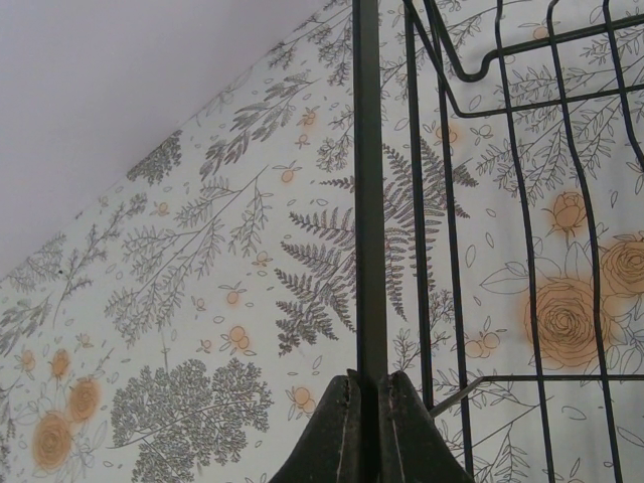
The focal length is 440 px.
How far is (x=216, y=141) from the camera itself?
328mm

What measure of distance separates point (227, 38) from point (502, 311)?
0.25m

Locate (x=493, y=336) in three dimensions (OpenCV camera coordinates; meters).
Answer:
(0.090, 0.050, 0.220)

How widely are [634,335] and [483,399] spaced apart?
79 mm

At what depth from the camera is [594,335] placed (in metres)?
0.20

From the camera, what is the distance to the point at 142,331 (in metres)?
0.32

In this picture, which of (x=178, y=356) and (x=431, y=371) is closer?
(x=431, y=371)

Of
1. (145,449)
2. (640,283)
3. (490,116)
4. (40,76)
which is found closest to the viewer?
(640,283)

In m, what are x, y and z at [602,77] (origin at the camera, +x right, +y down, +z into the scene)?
(0.151, -0.088, 0.220)

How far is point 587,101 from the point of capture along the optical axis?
0.725 feet

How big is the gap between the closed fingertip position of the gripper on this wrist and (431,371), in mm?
147

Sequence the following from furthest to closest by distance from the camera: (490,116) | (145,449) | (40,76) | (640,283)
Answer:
(145,449) → (40,76) → (490,116) → (640,283)

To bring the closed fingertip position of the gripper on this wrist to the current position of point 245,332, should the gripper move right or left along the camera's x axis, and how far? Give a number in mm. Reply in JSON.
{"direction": "left", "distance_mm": 59}

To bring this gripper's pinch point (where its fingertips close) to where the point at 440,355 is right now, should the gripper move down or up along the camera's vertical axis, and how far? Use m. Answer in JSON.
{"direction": "down", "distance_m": 0.027}

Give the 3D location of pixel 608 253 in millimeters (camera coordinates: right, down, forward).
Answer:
(143, 6, 204)

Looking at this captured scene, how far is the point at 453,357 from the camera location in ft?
0.75

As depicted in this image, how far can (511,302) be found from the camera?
22.0cm

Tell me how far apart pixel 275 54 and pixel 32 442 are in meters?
0.34

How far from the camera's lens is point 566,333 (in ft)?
0.68

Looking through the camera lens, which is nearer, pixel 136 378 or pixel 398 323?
pixel 398 323

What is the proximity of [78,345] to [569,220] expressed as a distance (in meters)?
0.35

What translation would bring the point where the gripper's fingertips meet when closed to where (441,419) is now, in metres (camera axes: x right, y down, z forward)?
(0.052, 0.059, 0.129)

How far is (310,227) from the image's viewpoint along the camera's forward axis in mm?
280

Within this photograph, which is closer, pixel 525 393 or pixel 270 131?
pixel 525 393

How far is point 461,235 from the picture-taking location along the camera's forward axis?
9.35 inches

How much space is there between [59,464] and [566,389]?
13.69 inches

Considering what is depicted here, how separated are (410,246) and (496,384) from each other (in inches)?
3.44
